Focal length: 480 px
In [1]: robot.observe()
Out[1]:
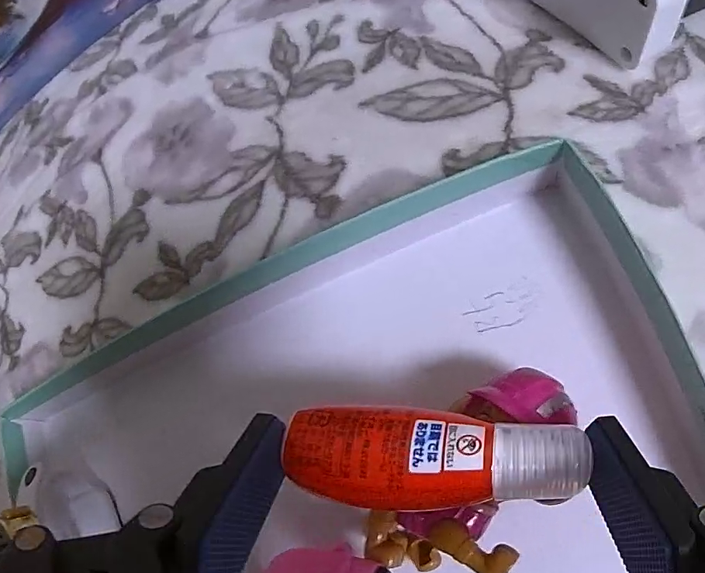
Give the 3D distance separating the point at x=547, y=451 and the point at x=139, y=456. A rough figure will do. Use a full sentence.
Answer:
The real-world distance between the point at x=547, y=451 and the point at x=139, y=456 is approximately 18 centimeters.
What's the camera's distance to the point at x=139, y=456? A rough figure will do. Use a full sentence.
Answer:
In this image, the depth of the point at x=139, y=456 is roughly 19 centimeters.
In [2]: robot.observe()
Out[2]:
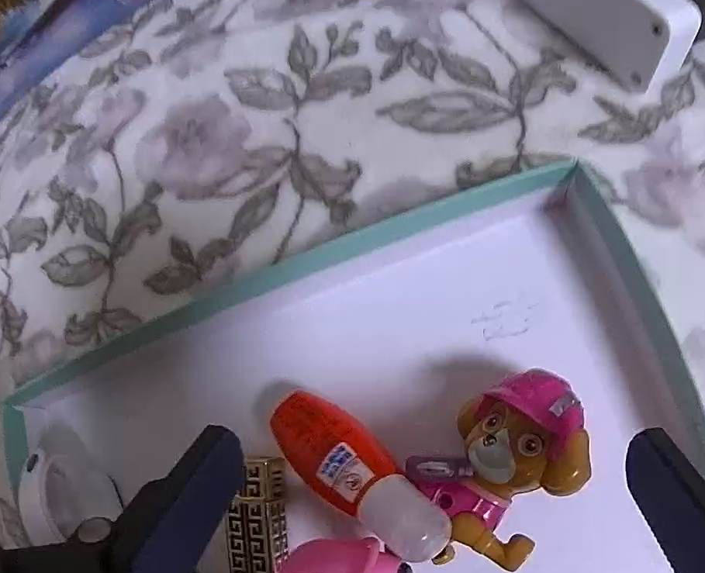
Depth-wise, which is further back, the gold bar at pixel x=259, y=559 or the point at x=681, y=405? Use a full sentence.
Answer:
Depth comparison of the gold bar at pixel x=259, y=559 and the point at x=681, y=405: the farther is the gold bar at pixel x=259, y=559.
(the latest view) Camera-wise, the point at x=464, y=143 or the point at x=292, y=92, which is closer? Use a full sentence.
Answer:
Comparing the point at x=464, y=143 with the point at x=292, y=92, the nearer to the camera is the point at x=464, y=143.
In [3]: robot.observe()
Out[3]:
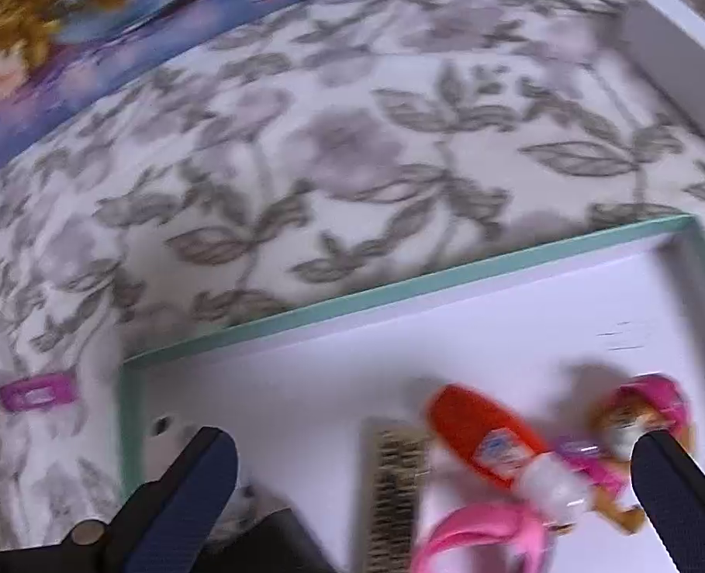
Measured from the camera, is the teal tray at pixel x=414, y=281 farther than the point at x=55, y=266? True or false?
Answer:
False
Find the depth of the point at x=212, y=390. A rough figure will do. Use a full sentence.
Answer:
The scene depth at the point at x=212, y=390 is 24 centimeters.
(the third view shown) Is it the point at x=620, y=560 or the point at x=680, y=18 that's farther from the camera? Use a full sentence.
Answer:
Comparing the point at x=680, y=18 and the point at x=620, y=560, the more distant object is the point at x=680, y=18.
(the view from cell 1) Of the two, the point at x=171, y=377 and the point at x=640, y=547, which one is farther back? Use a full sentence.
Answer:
Out of the point at x=171, y=377 and the point at x=640, y=547, the one further from the camera is the point at x=171, y=377.
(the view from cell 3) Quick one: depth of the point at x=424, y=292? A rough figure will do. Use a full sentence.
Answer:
By my estimate, the point at x=424, y=292 is 21 centimeters from the camera.
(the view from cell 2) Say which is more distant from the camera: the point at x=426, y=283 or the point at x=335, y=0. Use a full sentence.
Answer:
Comparing how far the point at x=426, y=283 and the point at x=335, y=0 are from the camera, the farther is the point at x=335, y=0.
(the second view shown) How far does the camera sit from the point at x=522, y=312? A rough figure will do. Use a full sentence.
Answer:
The point at x=522, y=312 lies at roughly 17 centimeters from the camera.
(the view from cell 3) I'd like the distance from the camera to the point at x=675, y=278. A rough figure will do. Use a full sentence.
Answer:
From where the picture was taken, the point at x=675, y=278 is about 19 centimeters away.
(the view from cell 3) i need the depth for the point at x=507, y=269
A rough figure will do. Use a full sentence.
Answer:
Relative to the camera, the point at x=507, y=269 sits at a depth of 20 centimeters.
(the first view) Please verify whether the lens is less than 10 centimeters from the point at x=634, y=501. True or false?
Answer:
True
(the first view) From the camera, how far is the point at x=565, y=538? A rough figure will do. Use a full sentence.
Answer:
The distance between the camera and the point at x=565, y=538 comes out to 14 centimeters.
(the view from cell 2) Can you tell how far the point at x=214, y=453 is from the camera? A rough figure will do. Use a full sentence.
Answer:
The estimated depth of the point at x=214, y=453 from the camera is 10 centimeters.
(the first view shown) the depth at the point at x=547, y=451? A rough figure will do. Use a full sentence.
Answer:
From the lens, the point at x=547, y=451 is about 9 centimeters away.
